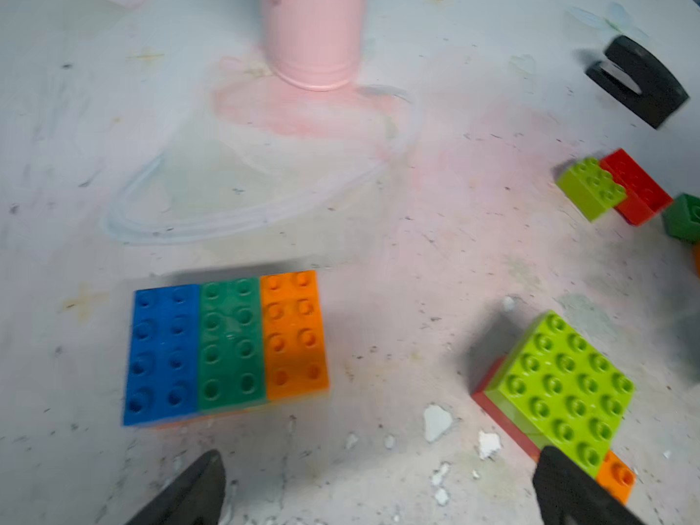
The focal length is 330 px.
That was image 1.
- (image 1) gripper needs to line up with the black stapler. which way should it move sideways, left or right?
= right
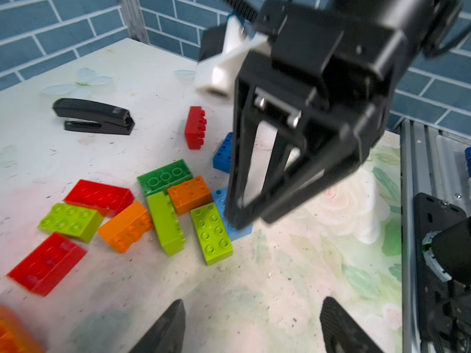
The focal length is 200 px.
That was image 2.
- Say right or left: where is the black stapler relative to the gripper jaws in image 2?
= left
